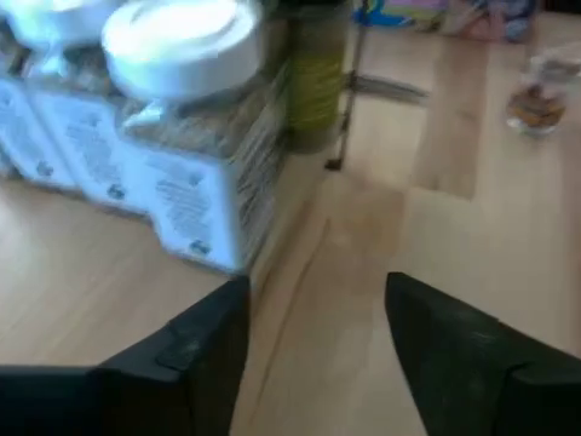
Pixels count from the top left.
Question: Say how much deeper the point at (512, 116) sits than the point at (495, 314).
A: 21.3 cm B: 10.0 cm
Answer: B

Question: From where this photo was taken, how far away is the point at (126, 274)?
A: 81.4 cm B: 37.2 cm C: 17.0 cm D: 178.4 cm
Answer: C

Question: i need the depth for the point at (103, 109)
A: 150.0 cm B: 31.3 cm C: 14.3 cm D: 68.5 cm
Answer: C

Question: Estimate how far the point at (16, 109) lies from the point at (495, 314) in the physical scene.
A: 12.4 cm B: 25.8 cm C: 6.0 cm D: 2.9 cm
Answer: B

Question: What is the distance between the camera and the point at (170, 165)?
A: 14.5 cm B: 6.0 cm C: 9.4 cm
Answer: A

Question: Can you estimate how far the point at (170, 165) is from the point at (103, 109)?
A: 0.5 cm B: 0.9 cm C: 1.7 cm D: 3.2 cm
Answer: D

Question: What's the camera's distance to the point at (16, 109)?
A: 10.2 cm B: 16.3 cm
Answer: B

Question: What's the range from the camera to the point at (144, 147)?
A: 6.7 cm B: 3.1 cm C: 14.2 cm
Answer: C

